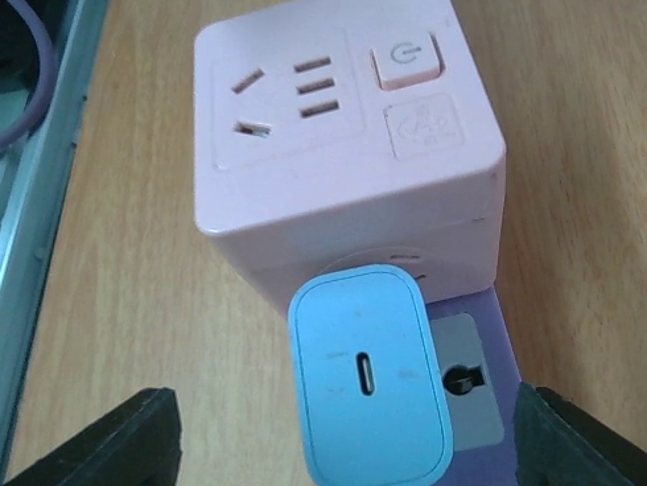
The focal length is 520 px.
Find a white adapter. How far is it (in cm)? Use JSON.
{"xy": [350, 143], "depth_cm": 9.8}
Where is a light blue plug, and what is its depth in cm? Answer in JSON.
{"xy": [374, 408], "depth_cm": 9.6}
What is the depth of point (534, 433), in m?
0.085
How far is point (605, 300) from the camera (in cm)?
16.3
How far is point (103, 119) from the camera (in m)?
0.249
